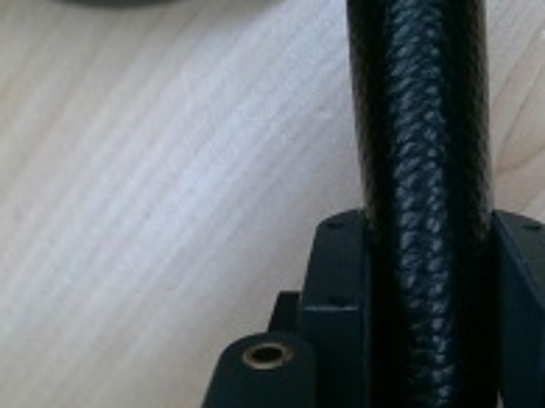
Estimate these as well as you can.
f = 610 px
<question>What's the depth of pixel <375, 244> in this frame?
1: 13.4cm
2: 9.5cm</question>
<answer>2</answer>
<question>I need the actual distance from pixel <375, 244> to the black case seen at <423, 102>, not the on-screen one. [centimetres]</question>
<answer>2.3cm</answer>
<question>The black case seen at <423, 102> and pixel <524, 26>: how much farther off is the second one?
1: 7.8cm
2: 3.6cm</question>
<answer>1</answer>
<question>Tell me which of pixel <367, 85> and pixel <306, 18> is more distant from the lens.
1: pixel <306, 18>
2: pixel <367, 85></question>
<answer>1</answer>
<question>What is the distance between pixel <306, 18> and pixel <367, 85>, measured point to point?
1: 9.7cm
2: 18.9cm</question>
<answer>1</answer>
